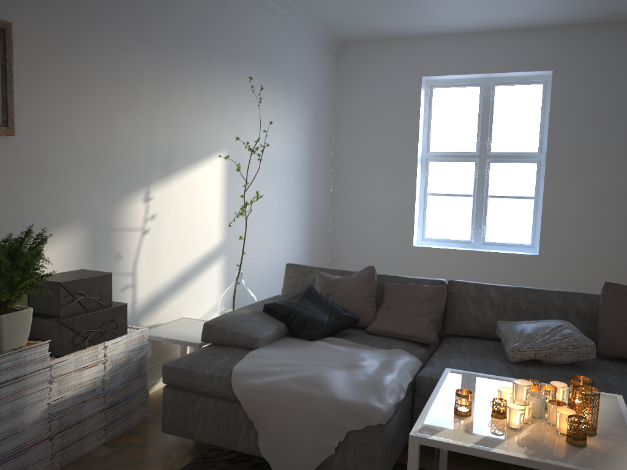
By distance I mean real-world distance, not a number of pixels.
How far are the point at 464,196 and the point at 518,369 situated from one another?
3.30m

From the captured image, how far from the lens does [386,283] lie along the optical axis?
3.36m

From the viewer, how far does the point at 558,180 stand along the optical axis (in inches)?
199

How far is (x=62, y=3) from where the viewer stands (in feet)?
8.31

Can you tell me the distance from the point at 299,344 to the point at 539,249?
3.24 m

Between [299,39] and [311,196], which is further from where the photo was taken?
[311,196]

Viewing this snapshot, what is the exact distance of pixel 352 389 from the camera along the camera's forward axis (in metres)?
2.29

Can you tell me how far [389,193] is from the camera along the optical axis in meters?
5.67

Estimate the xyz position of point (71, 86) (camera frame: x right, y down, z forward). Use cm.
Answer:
(-116, -76, 262)

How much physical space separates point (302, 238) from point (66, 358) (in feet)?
10.2

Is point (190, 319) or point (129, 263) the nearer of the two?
point (129, 263)

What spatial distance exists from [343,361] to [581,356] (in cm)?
113

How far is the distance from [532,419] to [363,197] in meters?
4.08

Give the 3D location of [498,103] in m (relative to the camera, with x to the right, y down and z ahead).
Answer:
(1.84, -1.40, 5.42)

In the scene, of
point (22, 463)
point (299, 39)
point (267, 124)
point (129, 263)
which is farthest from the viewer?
point (299, 39)

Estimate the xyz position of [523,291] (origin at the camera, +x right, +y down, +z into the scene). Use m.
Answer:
(1.21, 0.28, 3.12)

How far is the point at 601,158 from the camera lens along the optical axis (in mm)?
4891

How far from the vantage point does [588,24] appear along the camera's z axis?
4845 millimetres

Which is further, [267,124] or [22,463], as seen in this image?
[267,124]

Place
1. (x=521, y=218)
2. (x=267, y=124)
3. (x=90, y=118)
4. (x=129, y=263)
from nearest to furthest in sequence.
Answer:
(x=90, y=118)
(x=129, y=263)
(x=267, y=124)
(x=521, y=218)

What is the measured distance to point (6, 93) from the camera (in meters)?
2.28

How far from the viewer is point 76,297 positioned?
2470 mm

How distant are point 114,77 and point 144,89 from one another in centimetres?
24
